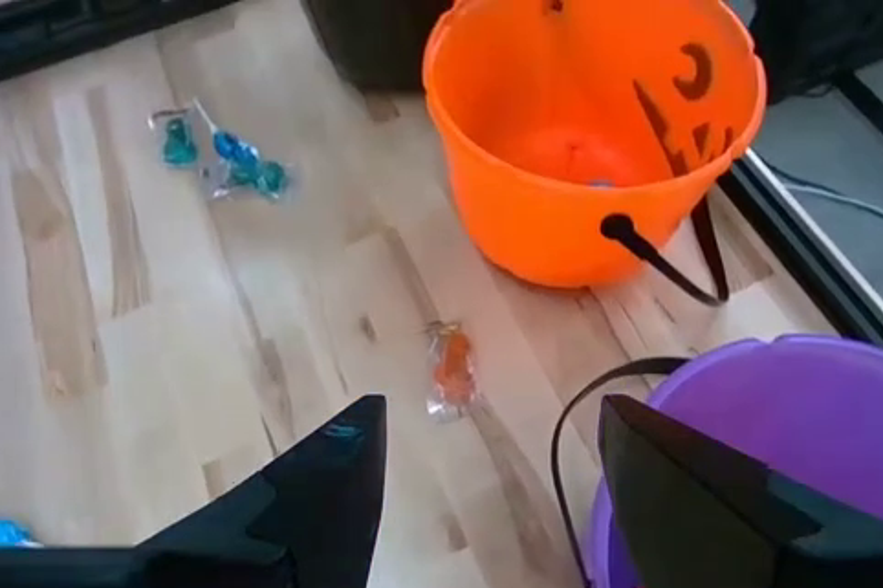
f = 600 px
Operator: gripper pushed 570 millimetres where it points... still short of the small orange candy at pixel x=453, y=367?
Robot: Nope.
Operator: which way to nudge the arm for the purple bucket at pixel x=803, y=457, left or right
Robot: With the gripper as reference, the purple bucket at pixel x=803, y=457 sits to the right.
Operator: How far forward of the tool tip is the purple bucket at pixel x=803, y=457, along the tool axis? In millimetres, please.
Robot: Depth-wise, along the approach, the purple bucket at pixel x=803, y=457 lies in front of the fingers by 163 millimetres.
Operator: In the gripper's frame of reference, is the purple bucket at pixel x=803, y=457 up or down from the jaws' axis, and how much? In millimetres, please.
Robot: In the tool frame, the up-or-down offset from the tool line to the purple bucket at pixel x=803, y=457 is 113 millimetres down.
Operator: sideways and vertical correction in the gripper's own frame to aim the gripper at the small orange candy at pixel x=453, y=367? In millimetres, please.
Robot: The alignment correction needed for the small orange candy at pixel x=453, y=367 in the tool frame is 10 millimetres to the left and 105 millimetres down.
